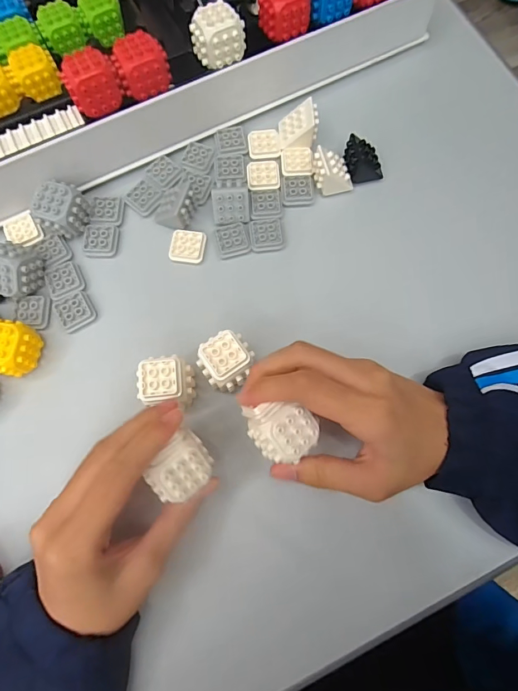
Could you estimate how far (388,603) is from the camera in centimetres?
25.7

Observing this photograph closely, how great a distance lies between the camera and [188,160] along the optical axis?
13.53 inches

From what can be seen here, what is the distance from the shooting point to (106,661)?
226mm

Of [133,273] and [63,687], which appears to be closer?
[63,687]

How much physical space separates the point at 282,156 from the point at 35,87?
0.22 meters

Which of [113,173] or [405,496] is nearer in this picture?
[405,496]

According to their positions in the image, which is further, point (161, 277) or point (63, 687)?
point (161, 277)

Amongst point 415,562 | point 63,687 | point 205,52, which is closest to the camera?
point 63,687

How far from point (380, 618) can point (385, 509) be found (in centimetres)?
6.6

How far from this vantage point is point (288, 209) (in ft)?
1.10

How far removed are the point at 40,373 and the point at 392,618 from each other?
0.30m

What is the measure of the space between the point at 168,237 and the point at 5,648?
28.6 centimetres

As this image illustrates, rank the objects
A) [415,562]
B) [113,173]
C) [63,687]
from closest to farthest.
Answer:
[63,687] → [415,562] → [113,173]

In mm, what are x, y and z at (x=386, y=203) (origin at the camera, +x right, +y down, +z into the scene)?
(110, -123, 340)

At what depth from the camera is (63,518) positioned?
0.20m

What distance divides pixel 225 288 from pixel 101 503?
0.588 feet

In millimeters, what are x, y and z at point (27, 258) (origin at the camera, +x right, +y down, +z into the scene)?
(-173, -65, 295)

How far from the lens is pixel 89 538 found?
0.20m

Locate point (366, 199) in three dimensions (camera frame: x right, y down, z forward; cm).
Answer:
(9.2, -12.6, 34.1)

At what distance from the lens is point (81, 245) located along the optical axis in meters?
0.33

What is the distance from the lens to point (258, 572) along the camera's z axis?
273mm

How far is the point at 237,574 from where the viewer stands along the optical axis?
0.27 metres

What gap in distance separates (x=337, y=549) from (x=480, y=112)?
0.39m
